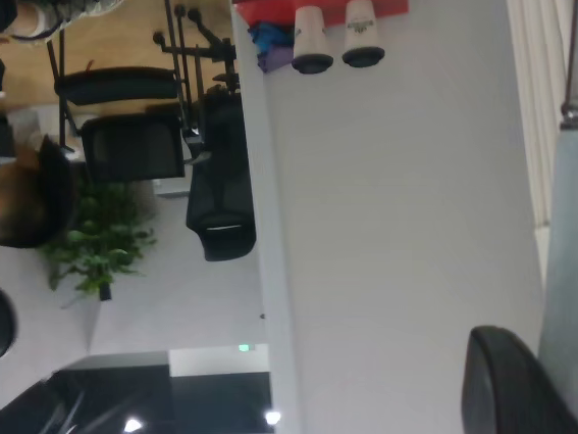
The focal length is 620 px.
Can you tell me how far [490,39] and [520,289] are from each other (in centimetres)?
57.5

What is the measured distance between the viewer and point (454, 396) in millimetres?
1467

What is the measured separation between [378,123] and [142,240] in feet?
17.583

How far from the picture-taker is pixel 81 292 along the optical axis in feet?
21.149

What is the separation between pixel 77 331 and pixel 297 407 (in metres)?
5.616

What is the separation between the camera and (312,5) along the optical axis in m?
1.426

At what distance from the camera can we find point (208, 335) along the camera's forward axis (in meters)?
6.402

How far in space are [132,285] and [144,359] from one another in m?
0.793

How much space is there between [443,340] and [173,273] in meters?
5.247

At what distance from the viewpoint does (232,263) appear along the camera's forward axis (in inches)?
247.38

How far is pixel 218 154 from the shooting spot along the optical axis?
3870 mm

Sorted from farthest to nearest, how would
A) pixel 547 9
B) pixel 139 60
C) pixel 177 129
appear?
pixel 139 60 → pixel 177 129 → pixel 547 9

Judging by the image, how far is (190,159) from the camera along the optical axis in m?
3.538

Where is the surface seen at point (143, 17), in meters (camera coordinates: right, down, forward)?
(-0.826, -1.130, 3.620)

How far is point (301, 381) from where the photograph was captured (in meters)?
1.556

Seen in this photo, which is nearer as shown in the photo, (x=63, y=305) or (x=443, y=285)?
(x=443, y=285)

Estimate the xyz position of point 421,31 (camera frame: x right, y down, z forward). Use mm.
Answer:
(309, -433, 1469)

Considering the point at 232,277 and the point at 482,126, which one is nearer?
the point at 482,126

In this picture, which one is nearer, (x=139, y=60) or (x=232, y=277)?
(x=139, y=60)

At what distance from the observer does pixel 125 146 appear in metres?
3.190

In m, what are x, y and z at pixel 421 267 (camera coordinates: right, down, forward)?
(0.316, 0.119, 1.480)

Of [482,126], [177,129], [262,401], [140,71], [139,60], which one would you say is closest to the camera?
[482,126]

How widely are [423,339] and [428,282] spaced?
0.452 ft
